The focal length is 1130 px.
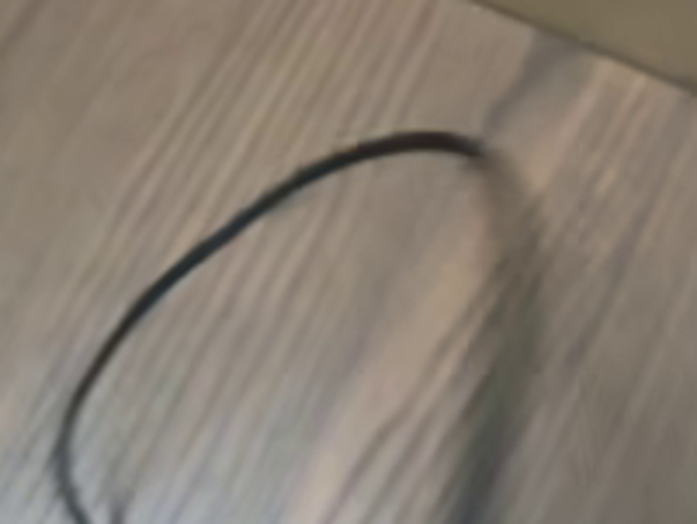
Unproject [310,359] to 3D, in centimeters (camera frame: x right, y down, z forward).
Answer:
(-1.5, 3.9, 44.8)

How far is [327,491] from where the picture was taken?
430mm

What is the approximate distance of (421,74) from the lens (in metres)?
0.489

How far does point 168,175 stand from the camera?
476 millimetres

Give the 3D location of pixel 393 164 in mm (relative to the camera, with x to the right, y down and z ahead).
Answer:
(19, -40, 476)

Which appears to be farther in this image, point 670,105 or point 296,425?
point 670,105

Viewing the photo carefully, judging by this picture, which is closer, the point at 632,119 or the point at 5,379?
the point at 5,379

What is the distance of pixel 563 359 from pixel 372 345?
76 millimetres

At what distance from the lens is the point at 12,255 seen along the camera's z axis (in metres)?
0.466

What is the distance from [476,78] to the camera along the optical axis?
488mm

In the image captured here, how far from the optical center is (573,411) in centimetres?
43.9

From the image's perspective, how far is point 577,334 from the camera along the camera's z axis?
1.474 feet

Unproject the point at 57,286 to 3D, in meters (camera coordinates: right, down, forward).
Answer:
(-0.119, 0.010, 0.461)

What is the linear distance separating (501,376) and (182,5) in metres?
0.216

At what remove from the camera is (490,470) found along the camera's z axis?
1.416 ft

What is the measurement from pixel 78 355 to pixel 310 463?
4.08 inches

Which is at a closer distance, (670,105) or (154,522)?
(154,522)

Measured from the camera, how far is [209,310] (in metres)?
0.456

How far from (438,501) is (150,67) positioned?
0.223 m

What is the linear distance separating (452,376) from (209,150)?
140 mm

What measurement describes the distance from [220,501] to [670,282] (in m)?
0.200
